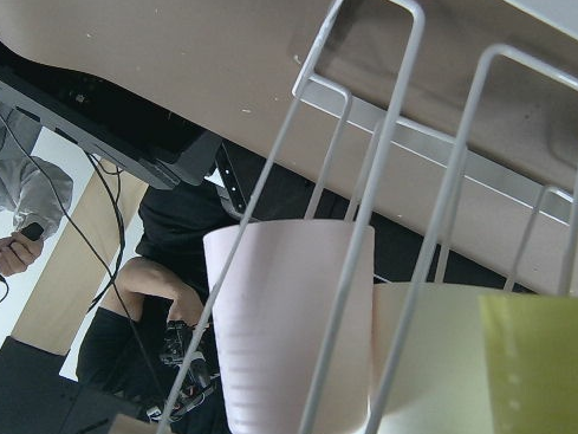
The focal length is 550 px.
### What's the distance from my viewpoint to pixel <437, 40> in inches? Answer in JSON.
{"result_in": 8.0}

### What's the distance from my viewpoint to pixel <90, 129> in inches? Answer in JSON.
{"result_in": 17.6}

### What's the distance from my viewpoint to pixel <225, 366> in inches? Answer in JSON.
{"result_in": 8.0}

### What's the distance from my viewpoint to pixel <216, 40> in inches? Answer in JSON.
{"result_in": 10.9}

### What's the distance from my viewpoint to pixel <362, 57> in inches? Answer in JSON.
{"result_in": 9.4}

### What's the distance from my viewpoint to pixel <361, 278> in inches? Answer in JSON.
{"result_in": 7.8}

